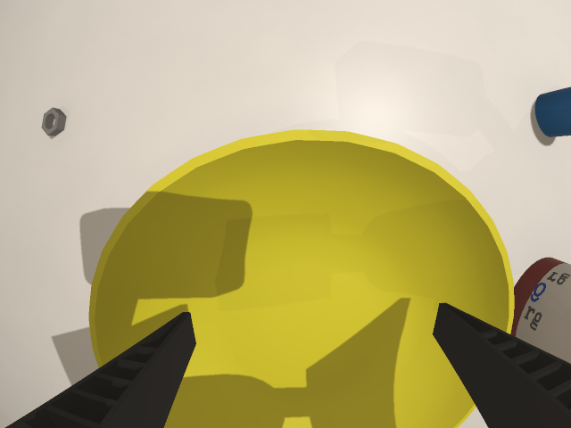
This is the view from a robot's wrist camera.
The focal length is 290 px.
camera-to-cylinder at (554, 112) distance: 9.9 centimetres
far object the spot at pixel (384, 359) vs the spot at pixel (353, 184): the spot at pixel (384, 359)
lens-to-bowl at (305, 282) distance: 12.2 centimetres
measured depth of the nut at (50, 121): 11.3 centimetres
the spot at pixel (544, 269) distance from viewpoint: 11.5 centimetres
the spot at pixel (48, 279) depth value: 12.8 centimetres
